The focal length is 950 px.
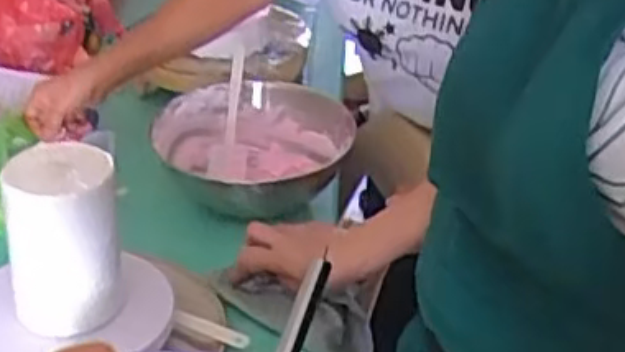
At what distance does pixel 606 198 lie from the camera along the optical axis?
0.513 metres

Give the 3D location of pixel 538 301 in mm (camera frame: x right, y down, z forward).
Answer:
(130, 72, 556)

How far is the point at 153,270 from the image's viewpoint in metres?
0.933

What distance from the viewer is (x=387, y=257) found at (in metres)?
0.927

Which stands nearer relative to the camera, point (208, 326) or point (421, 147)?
point (208, 326)

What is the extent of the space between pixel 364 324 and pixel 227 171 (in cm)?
29.7

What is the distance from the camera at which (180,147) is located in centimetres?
115.1

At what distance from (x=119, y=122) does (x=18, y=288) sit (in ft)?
1.776

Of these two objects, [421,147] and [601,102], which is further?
[421,147]

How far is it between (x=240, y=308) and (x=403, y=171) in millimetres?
406

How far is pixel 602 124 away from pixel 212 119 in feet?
2.475

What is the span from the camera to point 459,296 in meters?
0.611

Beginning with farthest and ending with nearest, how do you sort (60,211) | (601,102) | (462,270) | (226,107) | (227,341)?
(226,107), (227,341), (60,211), (462,270), (601,102)

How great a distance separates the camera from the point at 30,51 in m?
1.317

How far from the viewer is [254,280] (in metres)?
0.985

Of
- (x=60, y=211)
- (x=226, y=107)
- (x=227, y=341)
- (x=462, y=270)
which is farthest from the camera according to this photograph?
(x=226, y=107)

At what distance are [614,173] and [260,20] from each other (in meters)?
0.891

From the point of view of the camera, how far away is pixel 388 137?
1.254m

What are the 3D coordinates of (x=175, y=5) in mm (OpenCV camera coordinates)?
(-181, -224, 1227)

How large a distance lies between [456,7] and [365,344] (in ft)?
1.244

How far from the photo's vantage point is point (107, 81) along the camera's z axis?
1.298 metres

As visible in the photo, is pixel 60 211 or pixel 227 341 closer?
pixel 60 211

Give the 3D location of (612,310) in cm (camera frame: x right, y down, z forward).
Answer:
(16.7, 7.5, 54.3)
